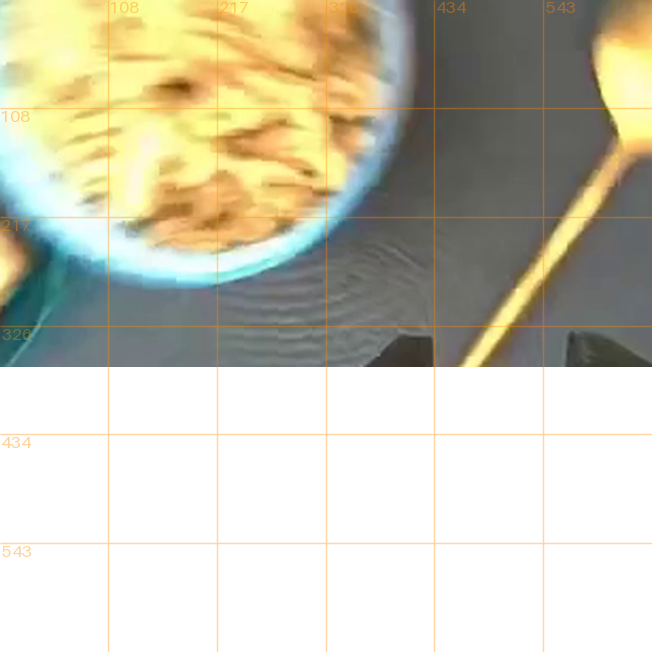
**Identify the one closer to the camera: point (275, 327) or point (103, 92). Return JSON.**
{"result": "point (103, 92)"}

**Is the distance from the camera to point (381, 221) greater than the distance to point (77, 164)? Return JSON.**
{"result": true}

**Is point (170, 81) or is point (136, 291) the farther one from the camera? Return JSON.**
{"result": "point (136, 291)"}

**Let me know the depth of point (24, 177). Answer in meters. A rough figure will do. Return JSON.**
{"result_m": 0.20}

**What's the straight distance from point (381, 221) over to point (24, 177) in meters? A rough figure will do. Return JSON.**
{"result_m": 0.10}

